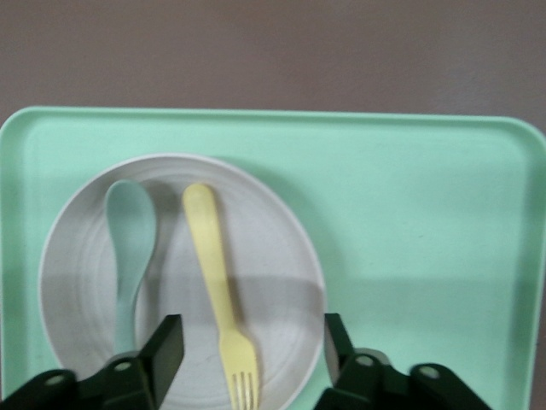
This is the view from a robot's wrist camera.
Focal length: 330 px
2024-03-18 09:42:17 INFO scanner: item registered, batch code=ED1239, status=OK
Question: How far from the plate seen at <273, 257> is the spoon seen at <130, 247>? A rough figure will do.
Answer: 10 centimetres

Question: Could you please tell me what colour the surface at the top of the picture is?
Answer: Brownish grey

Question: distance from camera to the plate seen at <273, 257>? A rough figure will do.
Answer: 23 centimetres

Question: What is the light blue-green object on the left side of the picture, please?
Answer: A spoon

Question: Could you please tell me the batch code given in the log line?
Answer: ED1239

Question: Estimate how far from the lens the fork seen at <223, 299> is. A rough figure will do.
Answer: 23 centimetres

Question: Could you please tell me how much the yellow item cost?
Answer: I can't tell its price from the photo

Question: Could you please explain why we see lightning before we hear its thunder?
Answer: Light travels much faster through air than sound does.

